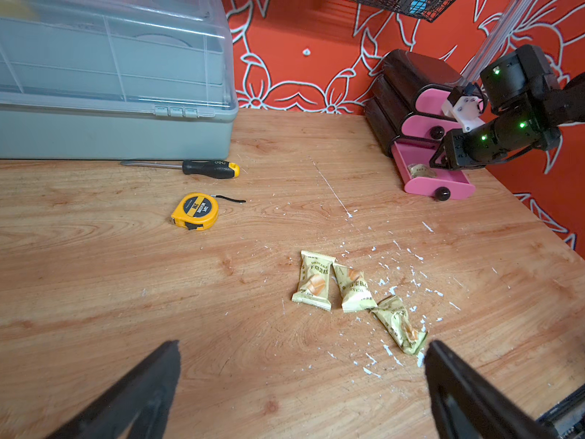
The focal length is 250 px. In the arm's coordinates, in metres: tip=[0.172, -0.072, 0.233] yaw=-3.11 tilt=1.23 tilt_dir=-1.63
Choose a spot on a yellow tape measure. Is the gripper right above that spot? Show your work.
Yellow tape measure: at (194, 215)
Going straight down, the gripper lands at: (247, 418)
Gap right in the picture ≈ -0.110 m
Gap up in the picture ≈ 0.220 m
Picture right, in the arm's axes = (cos(yaw), sin(yaw)) = (cos(-3.11), sin(-3.11)) = (-1.000, -0.032)
Picture up, in the arm's axes = (-sin(yaw), cos(yaw)) = (0.032, -1.000)
Move = gap right * picture right + gap up * picture up = -0.110 * (-1.000, -0.032) + 0.220 * (0.032, -1.000) = (0.117, -0.216) m
Target = tip + move = (0.172, -0.072) + (0.117, -0.216) = (0.289, -0.288) m
Length of the move = sqrt(0.117^2 + (-0.216)^2) = 0.246 m
Lined up (within 0.02 m)? 0.246 >= 0.02, so no
